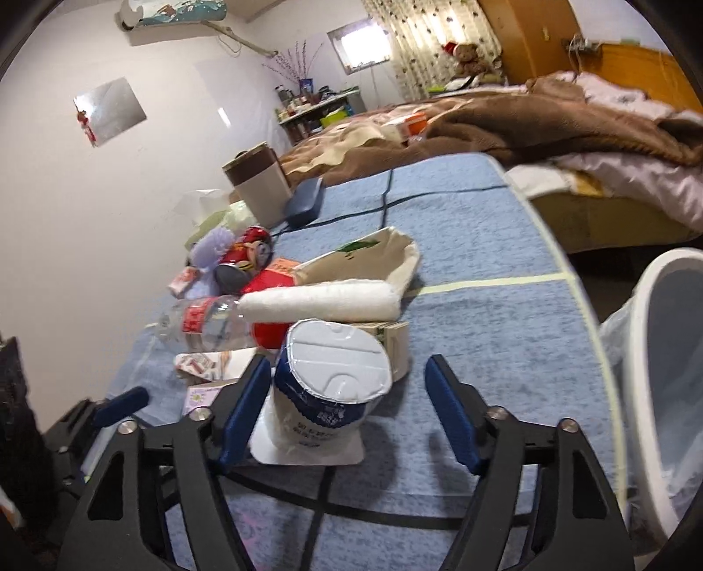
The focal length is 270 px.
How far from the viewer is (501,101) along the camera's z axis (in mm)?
438

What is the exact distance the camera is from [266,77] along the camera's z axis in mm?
1874

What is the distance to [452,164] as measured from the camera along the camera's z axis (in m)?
0.339

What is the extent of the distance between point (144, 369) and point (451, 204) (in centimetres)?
42.7

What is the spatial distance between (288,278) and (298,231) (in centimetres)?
13.6

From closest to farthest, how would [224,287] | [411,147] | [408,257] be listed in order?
1. [408,257]
2. [224,287]
3. [411,147]

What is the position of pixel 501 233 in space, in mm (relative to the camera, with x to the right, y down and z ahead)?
(136, -51, 201)

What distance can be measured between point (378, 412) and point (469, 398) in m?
0.074

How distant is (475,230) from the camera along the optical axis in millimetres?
218

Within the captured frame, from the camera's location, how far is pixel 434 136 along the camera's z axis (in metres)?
0.597

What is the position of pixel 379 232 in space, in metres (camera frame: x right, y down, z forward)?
(0.026, -0.045, 0.199)

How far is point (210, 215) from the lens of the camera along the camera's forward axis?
1.455ft

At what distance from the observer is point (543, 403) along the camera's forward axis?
0.335 feet

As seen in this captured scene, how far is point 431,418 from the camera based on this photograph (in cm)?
12.7

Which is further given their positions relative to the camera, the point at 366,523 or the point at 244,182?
the point at 244,182

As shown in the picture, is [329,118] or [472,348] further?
[329,118]

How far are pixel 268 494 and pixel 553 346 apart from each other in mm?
187

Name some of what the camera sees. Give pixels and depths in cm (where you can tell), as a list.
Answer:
- red can [246,260]: 29.3 cm
- rolled white towel [321,304]: 15.9 cm
- white-and-blue yogurt cup [330,386]: 9.2 cm
- white bin [660,377]
